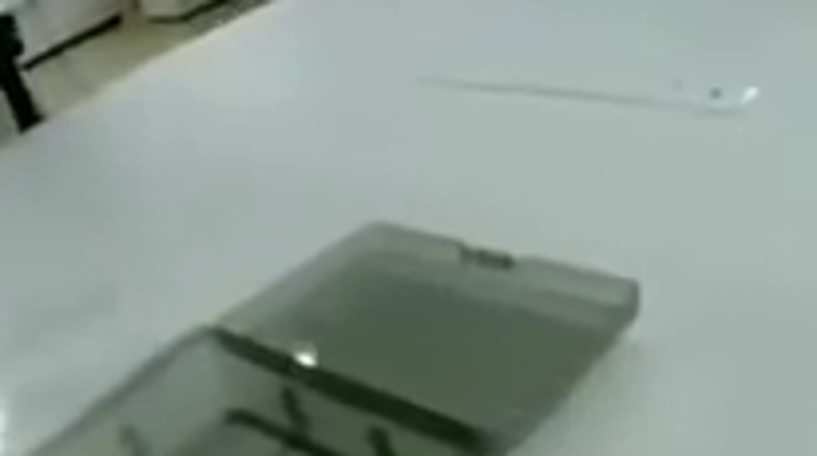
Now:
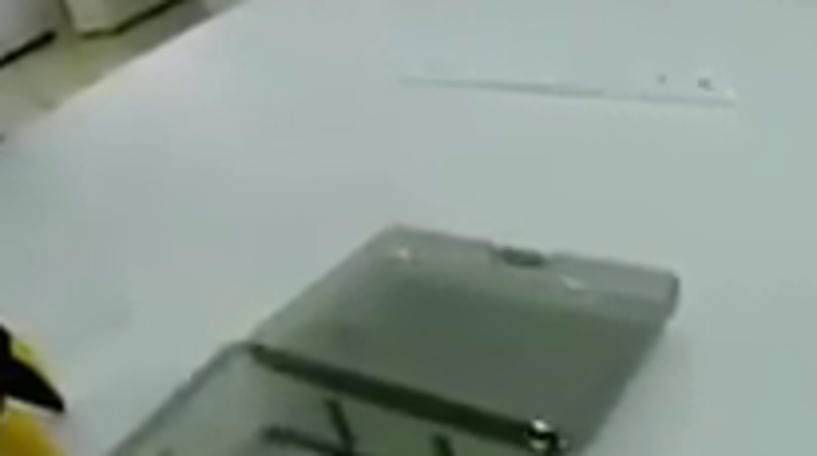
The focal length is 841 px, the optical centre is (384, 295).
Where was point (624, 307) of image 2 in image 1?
[582, 312]
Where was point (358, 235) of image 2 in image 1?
[340, 230]
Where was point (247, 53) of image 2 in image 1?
[278, 49]
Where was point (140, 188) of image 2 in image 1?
[159, 174]
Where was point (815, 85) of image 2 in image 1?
out of view
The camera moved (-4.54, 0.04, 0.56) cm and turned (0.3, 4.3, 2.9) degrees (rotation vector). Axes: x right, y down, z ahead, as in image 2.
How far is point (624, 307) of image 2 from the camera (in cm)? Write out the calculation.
Same point in image 1: (582, 312)
Lens distortion: small
With the camera's turn undone = (582, 312) rotated by (-0.3, -4.3, -2.9) degrees = (517, 308)
Parallax in x = 517 - 624 = -107 px
Pixels from centre = 517 - 384 = 133 px
Depth = (focal length * move right - pixels from centre * move ahead) / parallax = (841 * (-4.54) - 133 * 0.56) / (-107) = (-3818.14 - 74.48) / (-107) = -3892.62 / (-107) = 36.4 cm
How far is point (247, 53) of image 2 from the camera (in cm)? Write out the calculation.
Same point in image 1: (278, 49)
Lens distortion: too large to triangulate
Estimated depth: about 91.6 cm
